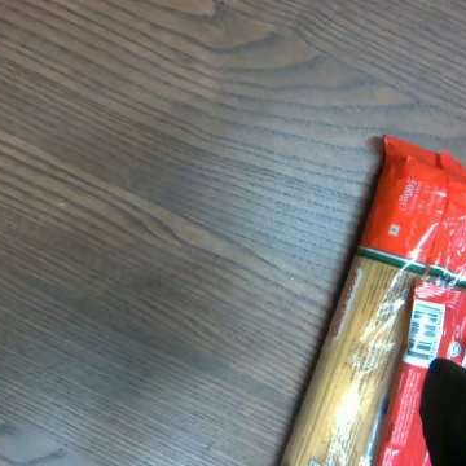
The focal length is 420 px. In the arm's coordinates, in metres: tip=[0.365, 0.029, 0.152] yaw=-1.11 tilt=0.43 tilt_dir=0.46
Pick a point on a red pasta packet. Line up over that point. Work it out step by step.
Red pasta packet: pixel (464, 224)
Going straight down, the gripper lands at: (192, 284)
Gap right in the image: about 0.140 m
Gap up in the image: about 0.037 m
Image right, in the arm's axes = (cos(yaw), sin(yaw)) = (cos(-1.11), sin(-1.11)) = (0.445, -0.896)
Image up, in the arm's axes = (-sin(yaw), cos(yaw)) = (0.896, 0.445)
Move = gap right * image right + gap up * image up = 0.140 * (0.445, -0.896) + 0.037 * (0.896, 0.445) = (0.095, -0.109) m
New position = tip + move = (0.365, 0.029) + (0.095, -0.109) = (0.460, -0.080) m
Length of the move = sqrt(0.095^2 + (-0.109)^2) = 0.145 m
Lined up to begin with (within 0.02 m)? 0.145 >= 0.02, so no
